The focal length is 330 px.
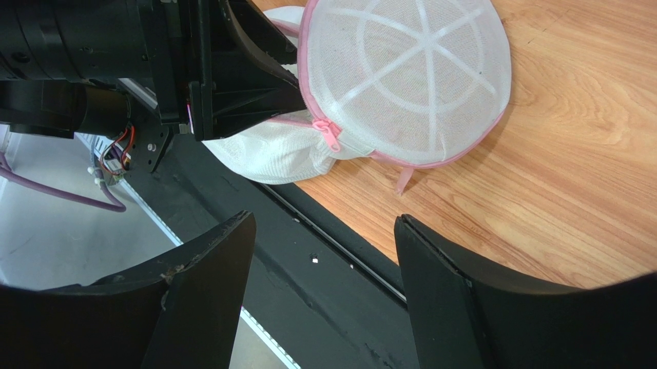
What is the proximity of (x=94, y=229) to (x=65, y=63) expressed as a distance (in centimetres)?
42.0

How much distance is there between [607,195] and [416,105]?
0.143 meters

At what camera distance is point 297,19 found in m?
0.280

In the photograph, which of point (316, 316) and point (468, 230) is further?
point (316, 316)

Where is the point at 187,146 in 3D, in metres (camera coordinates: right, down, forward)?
(-0.167, -0.045, 0.404)

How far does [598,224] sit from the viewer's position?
22.3cm

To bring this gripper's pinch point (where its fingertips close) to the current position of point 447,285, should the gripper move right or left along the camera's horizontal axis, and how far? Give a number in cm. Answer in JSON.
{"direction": "right", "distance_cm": 3.2}

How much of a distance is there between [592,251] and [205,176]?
0.366 metres

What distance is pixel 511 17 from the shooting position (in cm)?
24.9

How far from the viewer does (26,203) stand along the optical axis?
1.930ft

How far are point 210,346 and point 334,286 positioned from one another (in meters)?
0.223

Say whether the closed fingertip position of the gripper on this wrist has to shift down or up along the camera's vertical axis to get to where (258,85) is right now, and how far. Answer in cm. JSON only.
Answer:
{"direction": "up", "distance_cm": 7.6}

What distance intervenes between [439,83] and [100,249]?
0.508m

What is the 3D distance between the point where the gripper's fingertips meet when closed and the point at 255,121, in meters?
0.100

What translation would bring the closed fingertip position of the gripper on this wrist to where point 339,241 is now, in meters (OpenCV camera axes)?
(0.015, 0.038, 0.164)

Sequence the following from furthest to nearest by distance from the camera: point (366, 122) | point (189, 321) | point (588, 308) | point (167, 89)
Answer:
1. point (366, 122)
2. point (167, 89)
3. point (189, 321)
4. point (588, 308)

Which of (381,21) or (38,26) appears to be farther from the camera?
(381,21)

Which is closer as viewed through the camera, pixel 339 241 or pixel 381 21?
pixel 381 21

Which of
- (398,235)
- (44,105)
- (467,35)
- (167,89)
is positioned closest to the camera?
(398,235)

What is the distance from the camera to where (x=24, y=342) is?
0.138 feet

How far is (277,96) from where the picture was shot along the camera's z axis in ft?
0.698

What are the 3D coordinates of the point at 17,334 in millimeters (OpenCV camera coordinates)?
(-38, 19, 41)

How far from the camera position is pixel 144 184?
0.433 m

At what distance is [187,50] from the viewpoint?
0.162 m

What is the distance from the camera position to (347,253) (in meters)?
0.309

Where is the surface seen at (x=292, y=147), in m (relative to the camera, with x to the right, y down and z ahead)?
(-0.024, -0.028, 0.257)

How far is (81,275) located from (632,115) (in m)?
0.670
